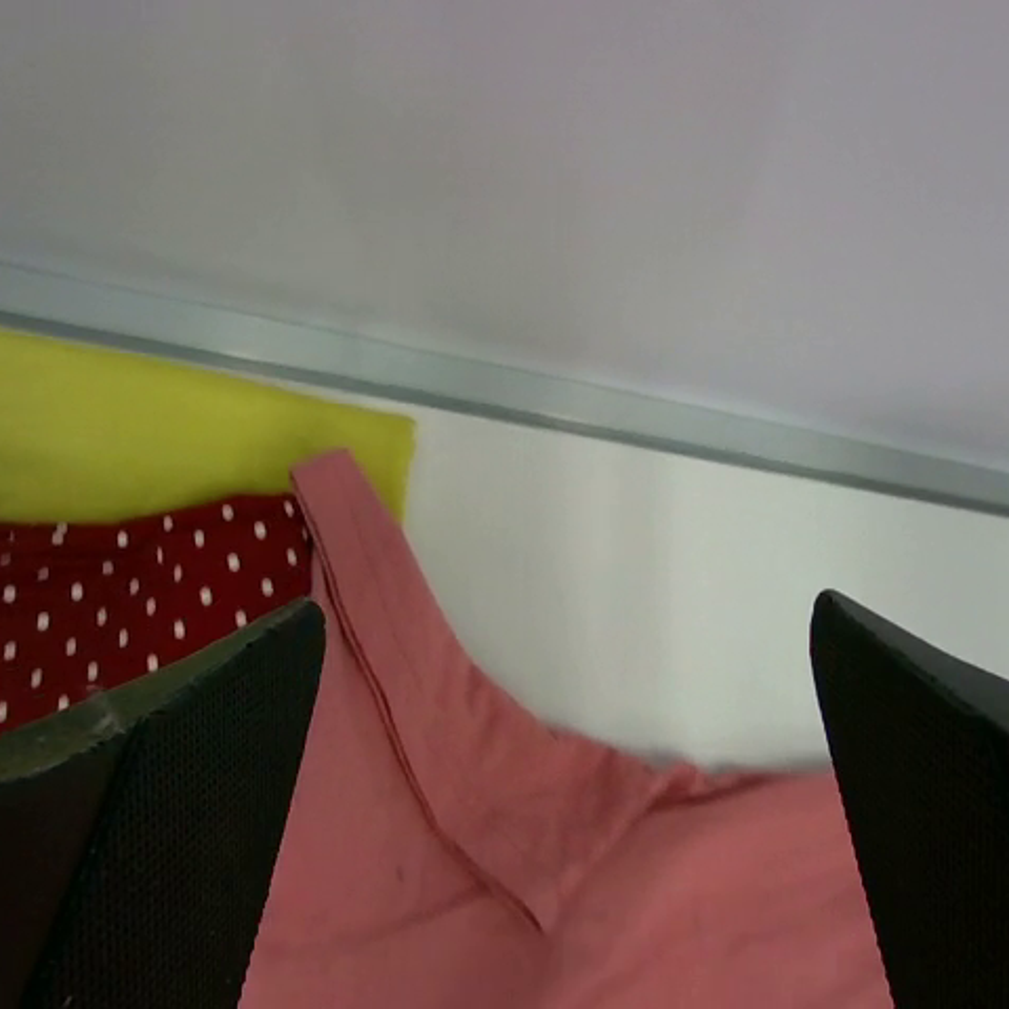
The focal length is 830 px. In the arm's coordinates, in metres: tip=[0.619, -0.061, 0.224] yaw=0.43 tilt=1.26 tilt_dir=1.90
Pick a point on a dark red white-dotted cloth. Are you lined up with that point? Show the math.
Dark red white-dotted cloth: pixel (13, 621)
Going straight down, the gripper lands at: (411, 723)
Error right in the picture ≈ -0.132 m
Error up in the picture ≈ 0.024 m
Picture right, in the arm's axes = (cos(yaw), sin(yaw)) = (cos(0.43), sin(0.43)) = (0.909, 0.417)
Picture up, in the arm's axes = (-sin(yaw), cos(yaw)) = (-0.417, 0.909)
Move = error right * picture right + error up * picture up = -0.132 * (0.909, 0.417) + 0.024 * (-0.417, 0.909) = (-0.130, -0.033) m
New position = tip + move = (0.619, -0.061) + (-0.130, -0.033) = (0.489, -0.094) m
Length of the move = sqrt((-0.130)^2 + (-0.033)^2) = 0.134 m
Lined up (within 0.02 m)? 0.134 >= 0.02, so no
